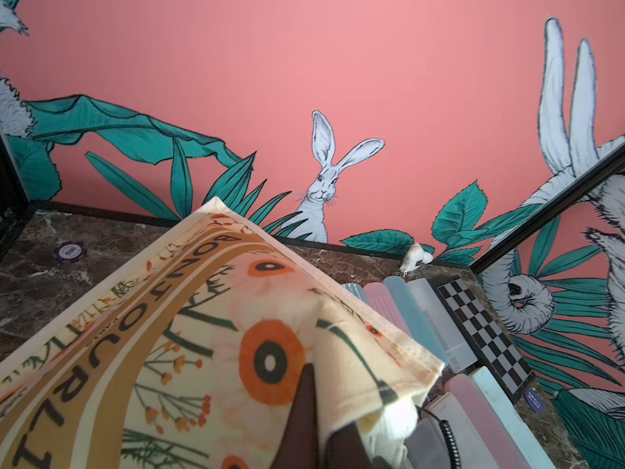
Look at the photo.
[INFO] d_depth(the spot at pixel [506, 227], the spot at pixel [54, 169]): 346mm.
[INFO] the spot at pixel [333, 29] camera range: 371mm.
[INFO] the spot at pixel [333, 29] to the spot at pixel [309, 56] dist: 47mm.
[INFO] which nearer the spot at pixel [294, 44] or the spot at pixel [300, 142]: The spot at pixel [294, 44].
